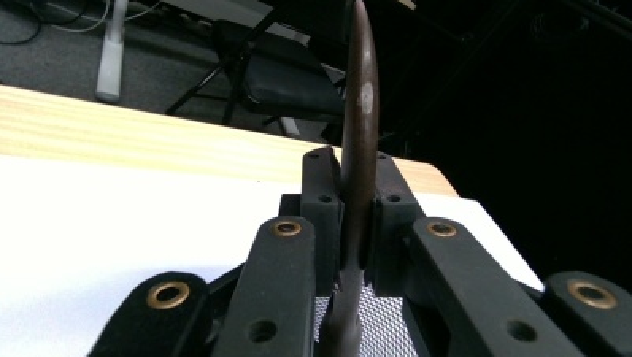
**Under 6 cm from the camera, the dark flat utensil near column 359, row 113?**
no

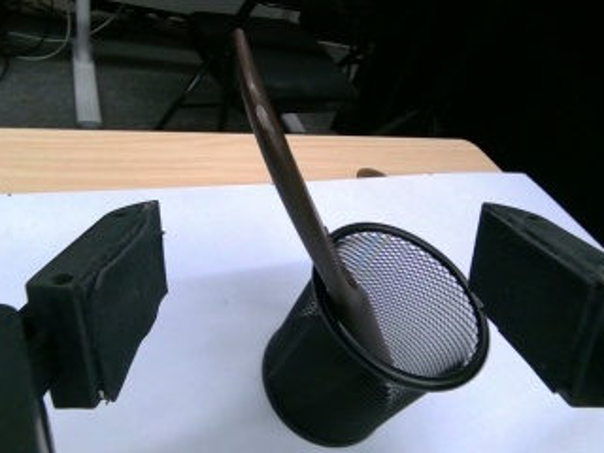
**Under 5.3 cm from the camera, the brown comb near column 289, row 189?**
no

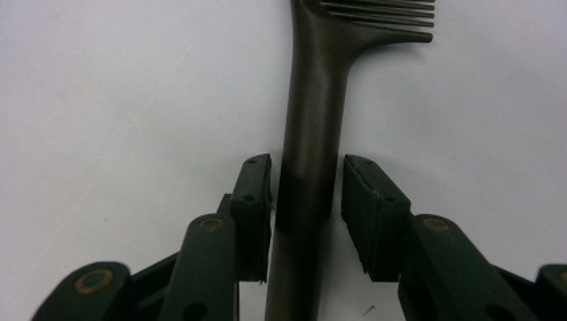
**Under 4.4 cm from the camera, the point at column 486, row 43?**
no

